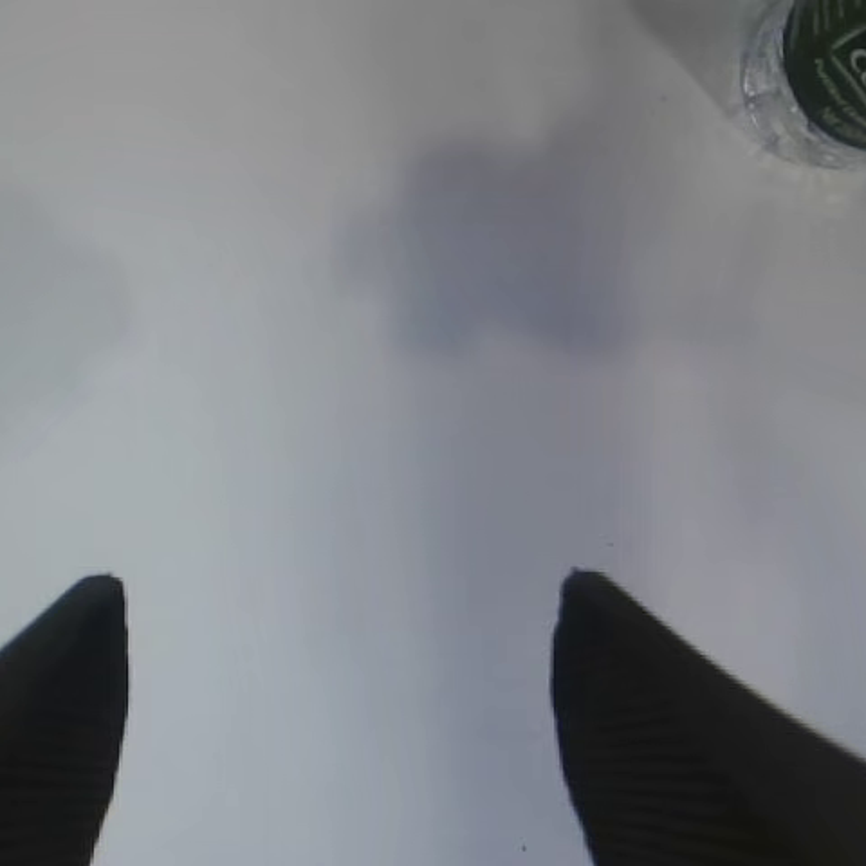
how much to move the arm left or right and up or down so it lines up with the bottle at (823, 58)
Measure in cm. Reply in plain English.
13.5 cm right and 7.3 cm up in the end effector's frame.
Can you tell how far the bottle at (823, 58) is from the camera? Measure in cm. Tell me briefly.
Depth: 24.8 cm.
